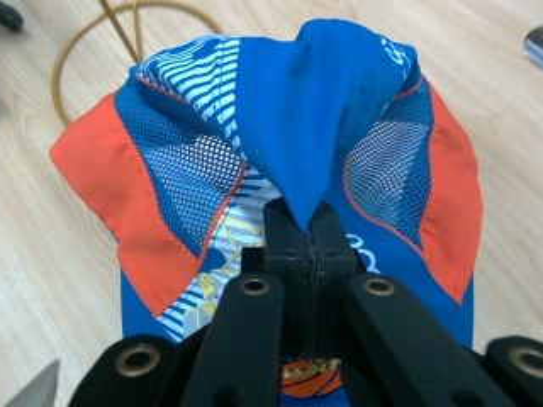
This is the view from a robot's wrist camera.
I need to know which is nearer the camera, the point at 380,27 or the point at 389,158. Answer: The point at 389,158.
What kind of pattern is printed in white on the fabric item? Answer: It has wavy white stripes on a blue background.
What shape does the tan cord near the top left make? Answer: It curves around in a loop.
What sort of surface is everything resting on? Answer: It is resting on a pale surface with a wood-grain look.
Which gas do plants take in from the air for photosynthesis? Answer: Carbon dioxide
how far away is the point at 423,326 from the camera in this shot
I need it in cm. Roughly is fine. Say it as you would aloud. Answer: Six centimetres.
